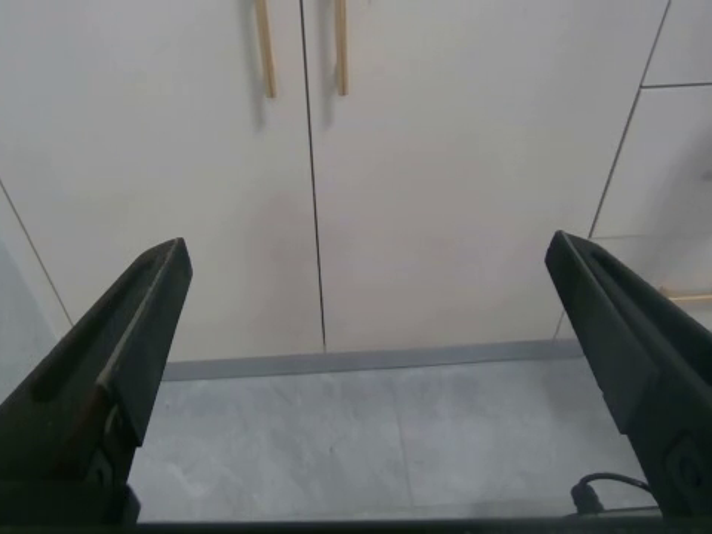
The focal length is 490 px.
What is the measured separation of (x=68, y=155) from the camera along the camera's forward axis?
590 mm

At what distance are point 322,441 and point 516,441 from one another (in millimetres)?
353

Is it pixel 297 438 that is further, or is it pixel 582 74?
pixel 297 438

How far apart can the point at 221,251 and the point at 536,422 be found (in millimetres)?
650

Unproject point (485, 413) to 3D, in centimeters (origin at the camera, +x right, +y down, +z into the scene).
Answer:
(24.5, 27.8, 91.6)

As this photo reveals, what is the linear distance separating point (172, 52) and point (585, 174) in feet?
1.879

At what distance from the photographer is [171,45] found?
1.739ft

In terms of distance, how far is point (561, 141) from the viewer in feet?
2.177

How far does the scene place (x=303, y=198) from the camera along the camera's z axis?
2.213 ft

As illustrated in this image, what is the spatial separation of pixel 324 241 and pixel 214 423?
43.3cm

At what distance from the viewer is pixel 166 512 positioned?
76.3 cm

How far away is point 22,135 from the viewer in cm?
56.7

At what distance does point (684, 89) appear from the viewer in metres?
0.639

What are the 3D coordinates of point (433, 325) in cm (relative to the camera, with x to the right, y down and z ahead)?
(13.9, 10.6, 87.3)

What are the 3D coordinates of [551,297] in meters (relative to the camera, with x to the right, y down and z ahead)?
(0.343, 0.054, 0.860)

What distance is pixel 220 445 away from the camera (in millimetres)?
860

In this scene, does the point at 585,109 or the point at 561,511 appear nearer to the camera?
the point at 585,109

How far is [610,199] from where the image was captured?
735 mm

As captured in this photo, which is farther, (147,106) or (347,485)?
(347,485)

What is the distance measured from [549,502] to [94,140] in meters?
0.869

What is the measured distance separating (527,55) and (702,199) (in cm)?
40.3
